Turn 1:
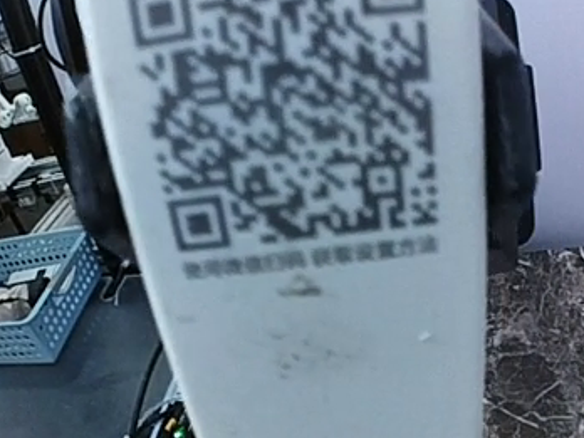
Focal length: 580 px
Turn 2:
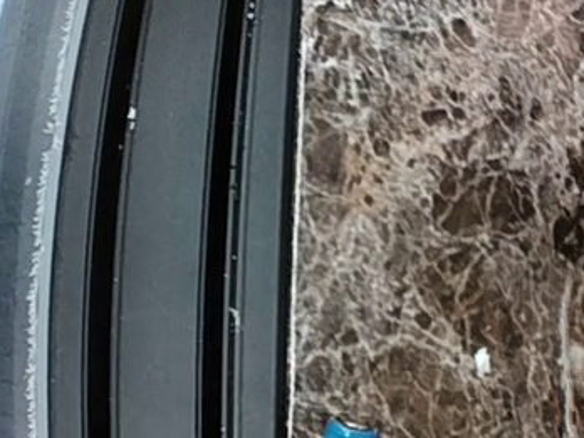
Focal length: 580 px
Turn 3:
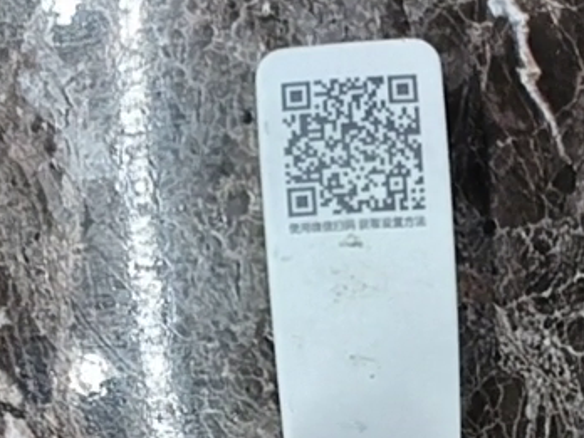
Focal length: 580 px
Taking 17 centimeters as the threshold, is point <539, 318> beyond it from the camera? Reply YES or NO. NO
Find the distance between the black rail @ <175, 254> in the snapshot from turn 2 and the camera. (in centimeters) 12.8 centimeters
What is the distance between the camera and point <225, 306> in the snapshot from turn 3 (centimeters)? 13.0 centimeters
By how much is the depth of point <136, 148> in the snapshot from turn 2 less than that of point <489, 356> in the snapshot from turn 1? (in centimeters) 41.2 centimeters
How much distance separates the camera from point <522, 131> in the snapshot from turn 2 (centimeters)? 11.9 centimeters
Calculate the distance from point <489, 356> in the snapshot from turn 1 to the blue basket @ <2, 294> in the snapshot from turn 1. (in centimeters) 59.8 centimeters
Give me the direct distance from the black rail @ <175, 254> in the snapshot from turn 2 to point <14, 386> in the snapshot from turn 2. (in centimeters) 5.4 centimeters
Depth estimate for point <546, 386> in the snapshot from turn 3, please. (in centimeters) 11.9 centimeters
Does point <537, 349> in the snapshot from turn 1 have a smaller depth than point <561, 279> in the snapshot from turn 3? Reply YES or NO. NO
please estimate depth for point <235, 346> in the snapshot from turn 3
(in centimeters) 13.0 centimeters
